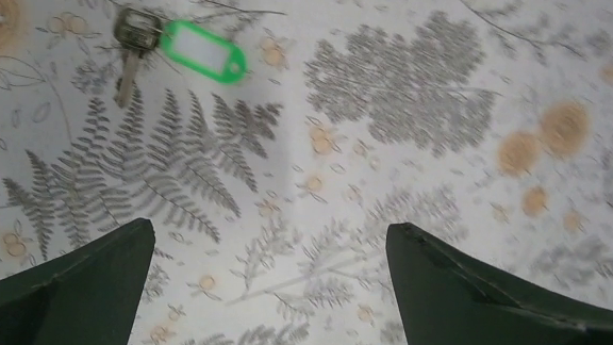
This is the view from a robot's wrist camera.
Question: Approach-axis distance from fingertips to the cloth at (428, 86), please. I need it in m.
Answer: about 0.131 metres

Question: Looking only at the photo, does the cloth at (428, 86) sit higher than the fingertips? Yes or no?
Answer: yes

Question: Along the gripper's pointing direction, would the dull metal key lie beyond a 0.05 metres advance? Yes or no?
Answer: yes

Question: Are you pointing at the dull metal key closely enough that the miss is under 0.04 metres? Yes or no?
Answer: no

